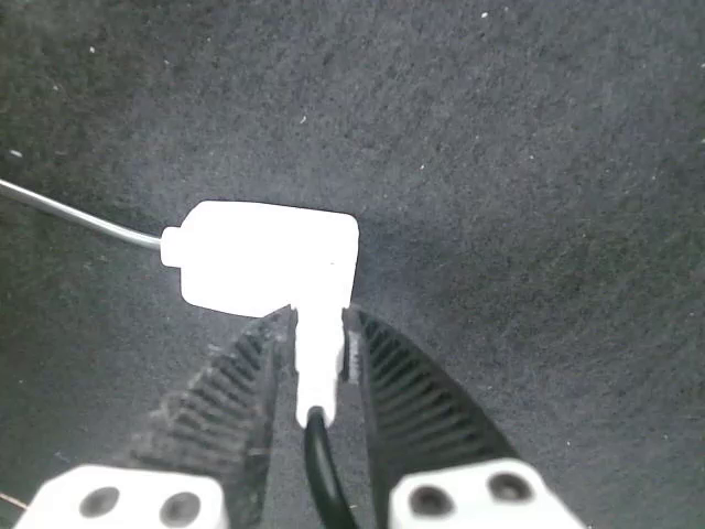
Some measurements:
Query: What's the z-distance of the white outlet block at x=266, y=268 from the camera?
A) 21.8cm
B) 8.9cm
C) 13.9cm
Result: C
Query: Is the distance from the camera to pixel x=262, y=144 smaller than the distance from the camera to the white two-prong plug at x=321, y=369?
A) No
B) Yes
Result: A
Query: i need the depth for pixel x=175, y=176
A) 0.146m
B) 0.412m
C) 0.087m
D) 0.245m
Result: A
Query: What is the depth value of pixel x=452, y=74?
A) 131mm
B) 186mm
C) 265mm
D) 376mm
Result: A
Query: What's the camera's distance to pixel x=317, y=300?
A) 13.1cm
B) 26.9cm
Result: A
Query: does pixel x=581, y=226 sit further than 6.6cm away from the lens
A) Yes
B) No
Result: A
